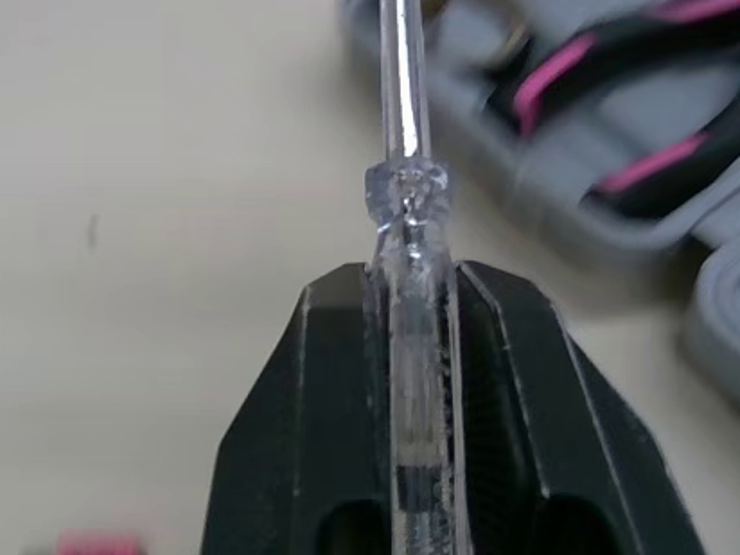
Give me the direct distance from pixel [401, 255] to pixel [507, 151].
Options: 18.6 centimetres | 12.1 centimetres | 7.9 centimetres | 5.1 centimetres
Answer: 12.1 centimetres
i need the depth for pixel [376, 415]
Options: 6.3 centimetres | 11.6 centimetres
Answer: 6.3 centimetres
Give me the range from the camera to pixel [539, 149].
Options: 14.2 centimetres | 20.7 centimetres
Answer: 20.7 centimetres
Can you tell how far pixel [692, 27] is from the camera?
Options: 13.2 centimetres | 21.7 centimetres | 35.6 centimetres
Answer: 21.7 centimetres
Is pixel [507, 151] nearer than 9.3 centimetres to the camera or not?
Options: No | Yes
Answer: No
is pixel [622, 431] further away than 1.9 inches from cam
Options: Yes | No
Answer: Yes
